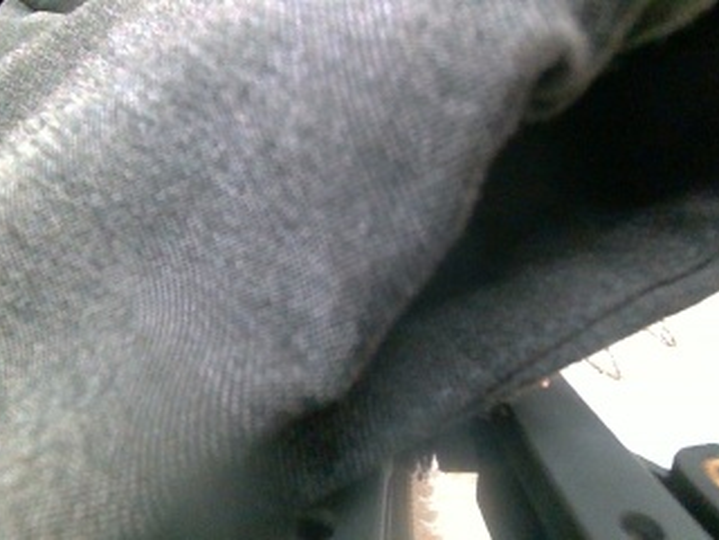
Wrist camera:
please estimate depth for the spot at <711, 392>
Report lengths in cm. Estimated at 19.7 centimeters.
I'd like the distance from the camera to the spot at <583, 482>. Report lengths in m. I'd say 0.056 meters.
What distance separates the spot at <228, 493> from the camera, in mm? About 56 millimeters.
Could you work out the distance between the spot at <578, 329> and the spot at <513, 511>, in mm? 29 millimeters
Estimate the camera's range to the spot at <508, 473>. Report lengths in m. About 0.071 meters.
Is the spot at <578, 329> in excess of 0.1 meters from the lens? no
